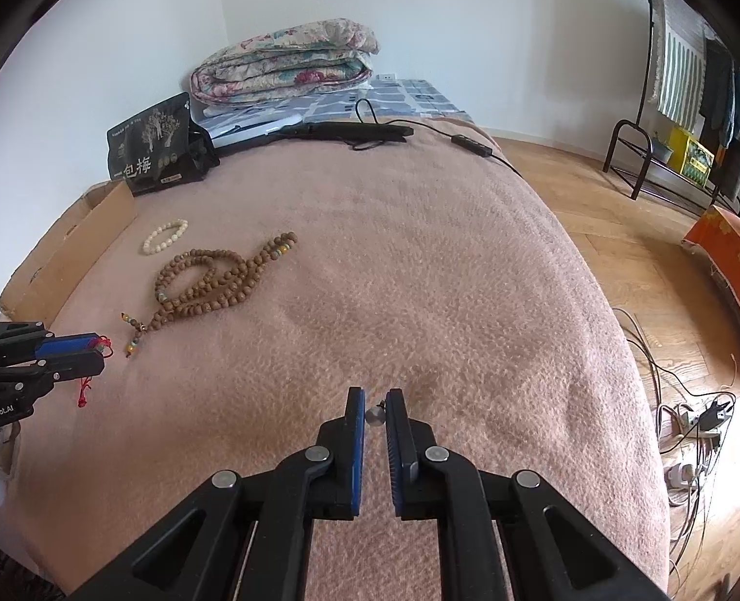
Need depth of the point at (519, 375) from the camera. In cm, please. The point at (519, 375) sits 15.2 centimetres from the camera.
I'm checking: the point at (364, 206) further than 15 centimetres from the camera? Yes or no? Yes.
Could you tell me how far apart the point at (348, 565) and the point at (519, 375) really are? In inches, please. A string stretched from the point at (348, 565) to the point at (519, 375) would measure 5.3 inches.
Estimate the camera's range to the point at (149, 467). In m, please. The point at (149, 467) lies at roughly 0.120 metres from the camera.
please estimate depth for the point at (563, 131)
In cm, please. The point at (563, 131) has a depth from the camera of 131.7 centimetres.
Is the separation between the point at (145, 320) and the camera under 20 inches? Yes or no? Yes.
